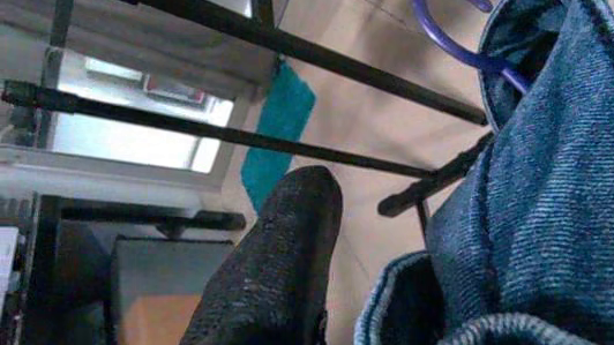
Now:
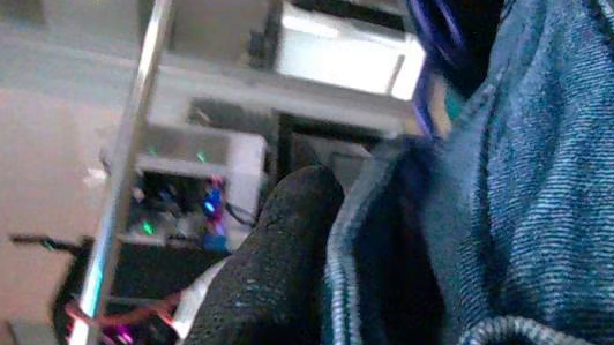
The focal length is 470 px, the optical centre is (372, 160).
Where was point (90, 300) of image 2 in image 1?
out of view
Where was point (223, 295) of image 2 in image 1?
on the gripper
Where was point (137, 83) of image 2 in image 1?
out of view
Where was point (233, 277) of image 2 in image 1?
on the gripper
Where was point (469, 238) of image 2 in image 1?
on the gripper
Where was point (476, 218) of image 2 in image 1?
on the gripper
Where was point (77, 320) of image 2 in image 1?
out of view
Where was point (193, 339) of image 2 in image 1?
on the gripper
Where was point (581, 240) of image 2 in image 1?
on the gripper
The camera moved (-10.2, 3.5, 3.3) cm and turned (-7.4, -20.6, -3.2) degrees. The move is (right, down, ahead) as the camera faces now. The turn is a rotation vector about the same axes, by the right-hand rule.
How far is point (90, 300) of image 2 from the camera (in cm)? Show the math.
In image 1: out of view, so can't triangulate
Depth by eye: about 50.3 cm
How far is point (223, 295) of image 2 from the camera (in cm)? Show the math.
In image 1: it moves with the camera, so can't triangulate
Depth by eye: about 5.8 cm
